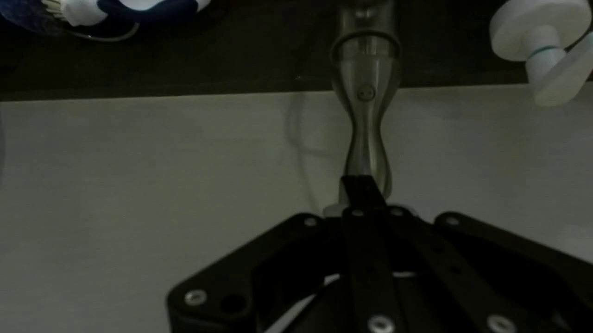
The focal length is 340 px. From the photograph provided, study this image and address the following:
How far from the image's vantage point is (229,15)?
0.38 meters

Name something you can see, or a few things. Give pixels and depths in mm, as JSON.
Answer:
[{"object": "lever", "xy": [368, 139], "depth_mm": 198}]

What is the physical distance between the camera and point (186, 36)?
1.266 ft

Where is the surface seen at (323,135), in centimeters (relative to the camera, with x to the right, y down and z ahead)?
(2.5, -3.2, 34.5)

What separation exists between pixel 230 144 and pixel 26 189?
239 mm

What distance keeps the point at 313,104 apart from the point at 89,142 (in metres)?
0.26

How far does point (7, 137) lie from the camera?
40.9 cm

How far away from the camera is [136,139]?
1.245ft

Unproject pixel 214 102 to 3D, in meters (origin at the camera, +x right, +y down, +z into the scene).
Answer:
(-0.093, -0.072, 0.376)

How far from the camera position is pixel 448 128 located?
325mm

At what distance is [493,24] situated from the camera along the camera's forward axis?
0.25m

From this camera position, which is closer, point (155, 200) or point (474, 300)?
point (474, 300)

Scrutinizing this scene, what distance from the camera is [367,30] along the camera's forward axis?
0.22 meters

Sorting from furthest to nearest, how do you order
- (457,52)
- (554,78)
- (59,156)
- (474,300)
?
(59,156)
(457,52)
(554,78)
(474,300)

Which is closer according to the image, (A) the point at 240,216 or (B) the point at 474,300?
(B) the point at 474,300

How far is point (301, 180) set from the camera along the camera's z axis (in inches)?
13.31

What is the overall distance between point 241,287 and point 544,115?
0.34 m

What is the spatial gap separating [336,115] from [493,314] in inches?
11.38
